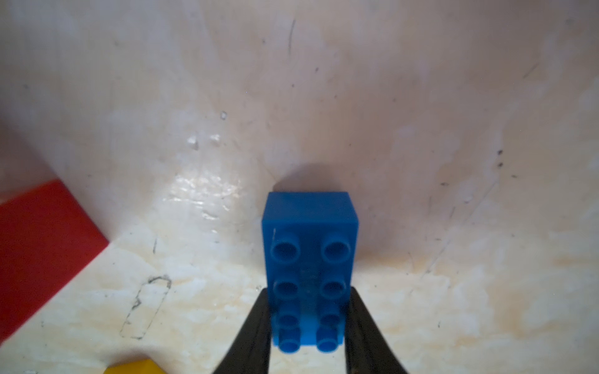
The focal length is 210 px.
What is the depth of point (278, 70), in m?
0.069
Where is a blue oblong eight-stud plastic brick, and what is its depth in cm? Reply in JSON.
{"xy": [309, 221], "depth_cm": 6.9}
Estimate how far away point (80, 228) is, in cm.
8.3
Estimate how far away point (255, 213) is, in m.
0.090
